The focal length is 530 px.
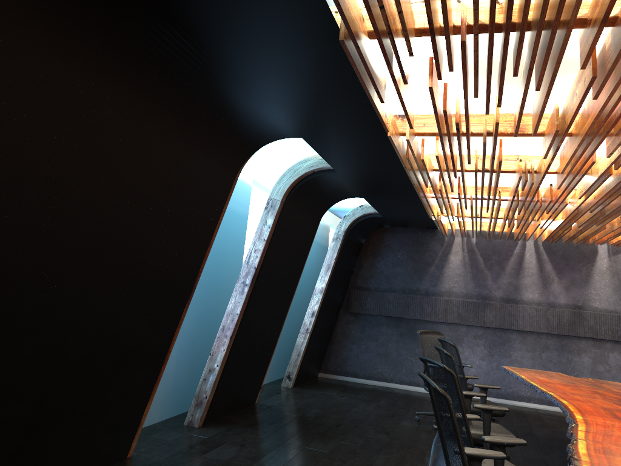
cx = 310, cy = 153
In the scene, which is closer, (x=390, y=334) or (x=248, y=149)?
(x=248, y=149)

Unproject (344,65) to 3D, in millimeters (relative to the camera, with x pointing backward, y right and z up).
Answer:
(-3442, 222, 569)

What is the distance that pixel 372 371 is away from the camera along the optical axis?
10336mm

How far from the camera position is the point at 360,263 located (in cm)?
1096

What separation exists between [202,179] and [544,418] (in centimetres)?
727

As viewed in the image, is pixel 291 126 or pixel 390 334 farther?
pixel 390 334

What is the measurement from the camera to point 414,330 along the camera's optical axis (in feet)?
33.8

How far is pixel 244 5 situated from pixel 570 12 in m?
1.60

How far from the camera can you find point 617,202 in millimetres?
6240

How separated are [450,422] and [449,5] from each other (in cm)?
203

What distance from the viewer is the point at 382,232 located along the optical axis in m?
11.0

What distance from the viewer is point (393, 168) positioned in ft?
19.6

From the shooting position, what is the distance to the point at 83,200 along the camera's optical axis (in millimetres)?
3441

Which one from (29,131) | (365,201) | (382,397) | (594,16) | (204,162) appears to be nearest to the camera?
(594,16)

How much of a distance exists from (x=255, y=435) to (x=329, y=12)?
16.6ft

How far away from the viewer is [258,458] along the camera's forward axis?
5.18 metres

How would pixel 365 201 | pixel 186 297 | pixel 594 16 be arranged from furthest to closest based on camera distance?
pixel 365 201 → pixel 186 297 → pixel 594 16

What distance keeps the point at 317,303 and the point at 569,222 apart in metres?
4.31

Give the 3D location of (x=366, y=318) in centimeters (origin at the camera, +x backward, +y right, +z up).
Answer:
(-1063, 112, -330)

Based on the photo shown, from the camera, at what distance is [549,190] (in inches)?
249

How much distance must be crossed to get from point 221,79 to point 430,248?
7813 millimetres

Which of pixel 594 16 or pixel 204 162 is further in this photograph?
pixel 204 162

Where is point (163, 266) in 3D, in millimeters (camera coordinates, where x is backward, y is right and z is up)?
(-4488, -1241, -957)
